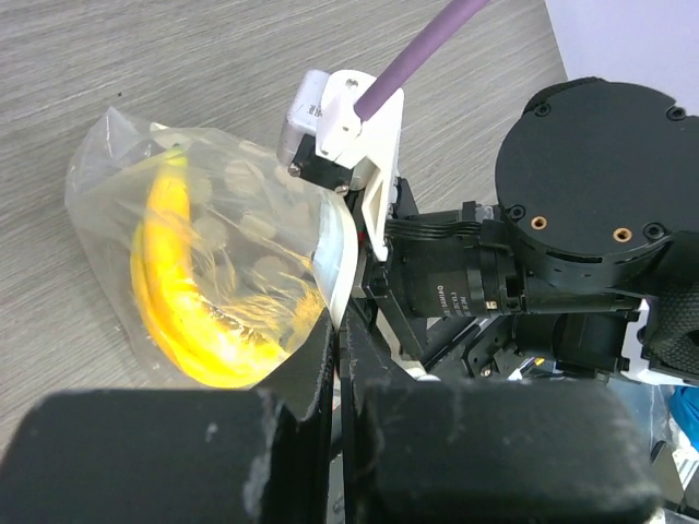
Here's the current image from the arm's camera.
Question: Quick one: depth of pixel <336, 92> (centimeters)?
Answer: Looks like 16.0cm.

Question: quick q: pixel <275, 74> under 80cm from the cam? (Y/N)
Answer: Y.

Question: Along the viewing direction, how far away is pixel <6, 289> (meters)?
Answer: That's 0.282m.

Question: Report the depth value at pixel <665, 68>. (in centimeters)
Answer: Its depth is about 53.6cm.

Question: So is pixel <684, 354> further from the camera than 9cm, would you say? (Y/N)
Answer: Y.

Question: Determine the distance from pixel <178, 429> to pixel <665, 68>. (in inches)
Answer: Somewhere around 27.6in.

